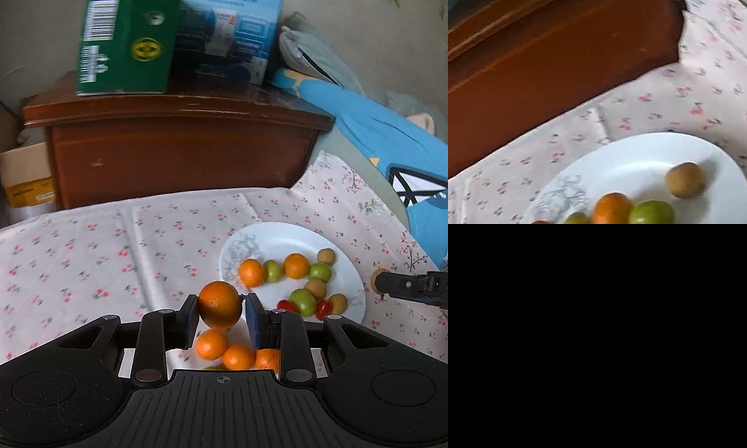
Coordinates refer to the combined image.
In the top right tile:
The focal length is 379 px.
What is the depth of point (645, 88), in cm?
42.7
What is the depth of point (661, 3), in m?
0.397
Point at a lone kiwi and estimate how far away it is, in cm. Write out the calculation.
Position in the image: (686, 179)
Edges: (667, 188), (705, 174)
Size in pixels = sqrt((705 - 667)^2 + (188 - 174)^2) = 40 px
Actual size ≈ 3.2 cm
Depth = focal length * actual size / size in pixels = 379 * 3.2 / 40 = 30.3 cm
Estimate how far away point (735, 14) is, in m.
0.293
